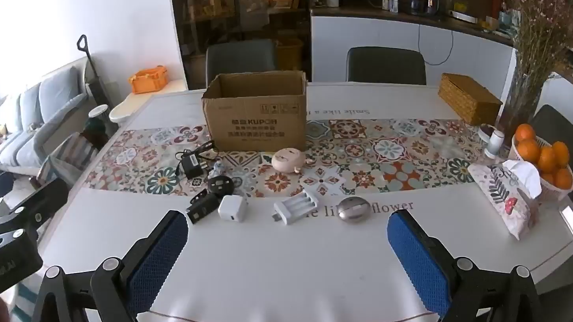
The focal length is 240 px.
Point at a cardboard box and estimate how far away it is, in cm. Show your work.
Pixel: (243, 120)
Opposite edges: (203, 111), (306, 111)
Apparent size = 306 - 203 = 103 px
Actual size: about 23.1 cm
Distance = focal length * actual size / apparent size = 240 * 23.1 / 103 = 53.8 cm
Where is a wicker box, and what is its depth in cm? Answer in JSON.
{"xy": [469, 99], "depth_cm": 64.1}
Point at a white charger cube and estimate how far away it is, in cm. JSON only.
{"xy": [232, 209], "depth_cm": 41.9}
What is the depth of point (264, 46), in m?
1.203
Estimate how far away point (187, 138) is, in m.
0.668
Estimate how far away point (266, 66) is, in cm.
122.8
